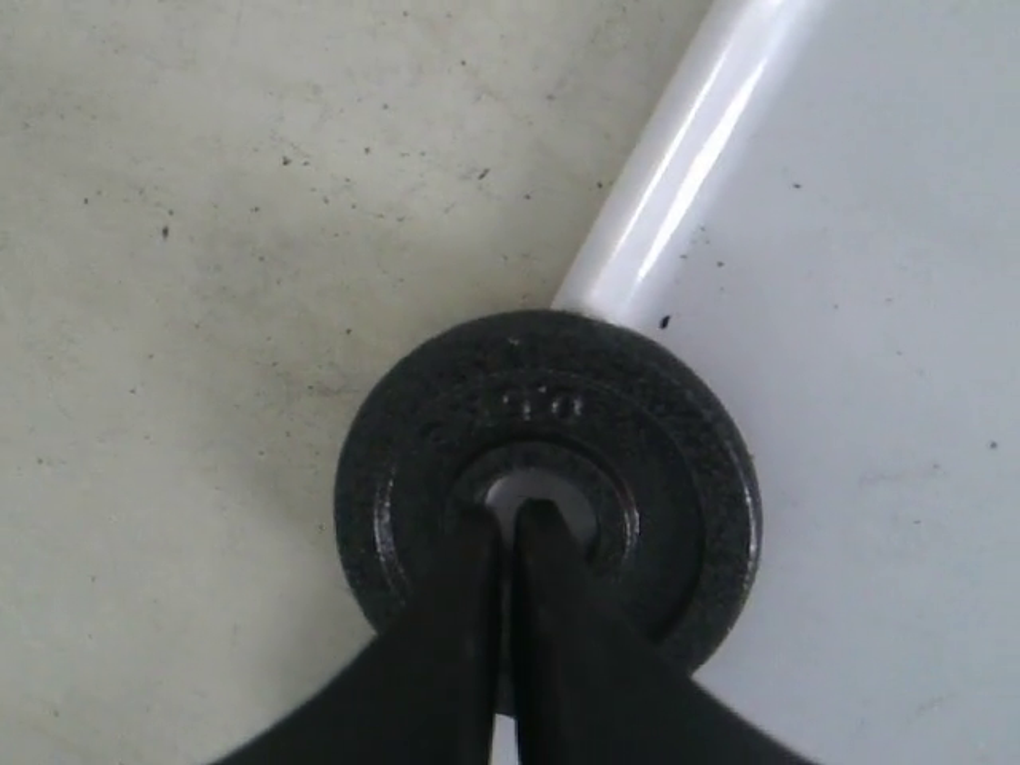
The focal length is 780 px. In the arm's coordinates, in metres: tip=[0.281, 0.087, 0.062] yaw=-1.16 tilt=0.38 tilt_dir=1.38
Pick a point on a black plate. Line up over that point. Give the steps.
Black plate: at (638, 432)
Going straight down, the gripper lands at: (567, 471)
Offset right in the picture ≈ 0.013 m
Offset up in the picture ≈ 0.008 m
Picture right, in the arm's axes = (cos(yaw), sin(yaw)) = (cos(-1.16), sin(-1.16)) = (0.399, -0.917)
Picture up, in the arm's axes = (-sin(yaw), cos(yaw)) = (0.917, 0.399)
Move = offset right · picture right + offset up · picture up = 0.013 · (0.399, -0.917) + 0.008 · (0.917, 0.399) = (0.013, -0.009) m
Target = tip + move = (0.281, 0.087) + (0.013, -0.009) = (0.294, 0.078) m
Length of the move = √(0.013² + (-0.009)²) = 0.016 m
Lined up before moving (within 0.02 m)? 0.016 < 0.02, so yes
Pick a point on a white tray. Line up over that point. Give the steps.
White tray: at (893, 287)
Going straight down, the gripper lands at: (567, 471)
Offset right in the picture ≈ 0.062 m
Offset up in the picture ≈ 0.039 m
Picture right, in the arm's axes = (cos(yaw), sin(yaw)) = (cos(-1.16), sin(-1.16)) = (0.399, -0.917)
Picture up, in the arm's axes = (-sin(yaw), cos(yaw)) = (0.917, 0.399)
Move = offset right · picture right + offset up · picture up = 0.062 · (0.399, -0.917) + 0.039 · (0.917, 0.399) = (0.061, -0.041) m
Target = tip + move = (0.281, 0.087) + (0.061, -0.041) = (0.342, 0.046) m
Length of the move = √(0.061² + (-0.041)²) = 0.073 m
Lined up before moving (within 0.02 m)? 0.073 ≥ 0.02, so no
